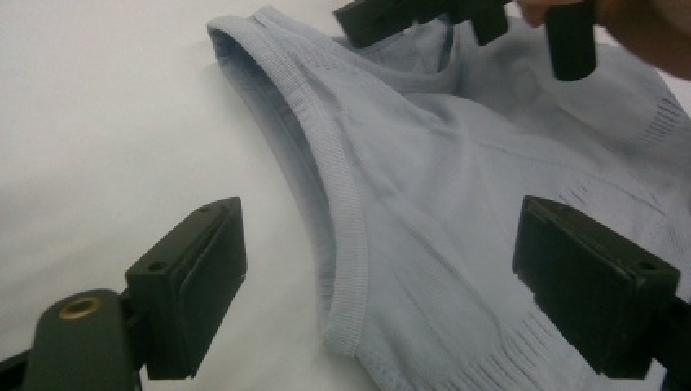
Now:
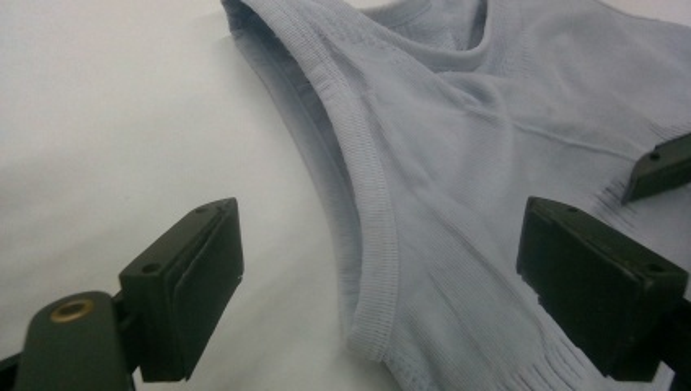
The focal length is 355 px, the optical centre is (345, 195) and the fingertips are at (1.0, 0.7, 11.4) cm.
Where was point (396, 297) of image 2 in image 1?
[367, 296]
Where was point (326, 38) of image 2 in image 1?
[303, 65]
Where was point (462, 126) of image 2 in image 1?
[426, 142]
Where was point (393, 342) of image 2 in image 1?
[364, 338]
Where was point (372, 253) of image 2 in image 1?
[345, 258]
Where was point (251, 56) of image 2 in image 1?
[236, 81]
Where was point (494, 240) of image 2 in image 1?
[454, 244]
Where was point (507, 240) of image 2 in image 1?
[467, 243]
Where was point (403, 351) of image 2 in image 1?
[373, 345]
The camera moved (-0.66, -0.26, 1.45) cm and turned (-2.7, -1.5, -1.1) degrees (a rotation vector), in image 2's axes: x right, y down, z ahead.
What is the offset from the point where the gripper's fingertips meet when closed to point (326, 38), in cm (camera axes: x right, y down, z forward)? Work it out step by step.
In image 1: (303, 65)
Lens distortion: small
Without the rotation = (303, 65) rotated by (2.7, 1.5, 1.1) degrees = (314, 45)
Disparity in x = 314 - 326 = -12 px
Pixels from centre = 314 - 345 = -31 px
Depth = (focal length × move right - pixels from centre × move ahead) / disparity = (355 × (-0.66) - (-31) × 1.45) / (-12) = (-234.3 - (-44.95)) / (-12) = -189.35 / (-12) = 15.8 cm
Right of the camera = (x - centre x) × depth / focal length = (326 - 345) × 15.8 / 355 = -0.8 cm
Down from the camera = (y - centre y) × depth / focal length = (38 - 195) × 15.8 / 355 = -7.0 cm
Offset = (right, down, depth) - fingertips = (-0.8, -7.0, 15.8) - (1.0, 0.7, 11.4) = (-1.8, -7.7, 4.4) cm
Is that point where the fingertips would close? no
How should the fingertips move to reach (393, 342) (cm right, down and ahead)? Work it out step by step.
In image 1: (364, 338)
Lens distortion: small
Without the rotation = (364, 338) rotated by (2.7, 1.5, 1.1) degrees = (370, 320)
Disparity in x = 370 - 393 = -23 px
Pixels from centre = 370 - 345 = 25 px
Depth = (focal length × move right - pixels from centre × move ahead) / disparity = (355 × (-0.66) - 25 × 1.45) / (-23) = (-234.3 - 36.25) / (-23) = -270.55 / (-23) = 11.8 cm
Right of the camera = (x - centre x) × depth / focal length = (393 - 345) × 11.8 / 355 = 1.6 cm
Down from the camera = (y - centre y) × depth / focal length = (342 - 195) × 11.8 / 355 = 4.9 cm
Offset = (right, down, depth) - fingertips = (1.6, 4.9, 11.8) - (1.0, 0.7, 11.4) = (0.6, 4.2, 0.4) cm
Is that point where the fingertips would close? no
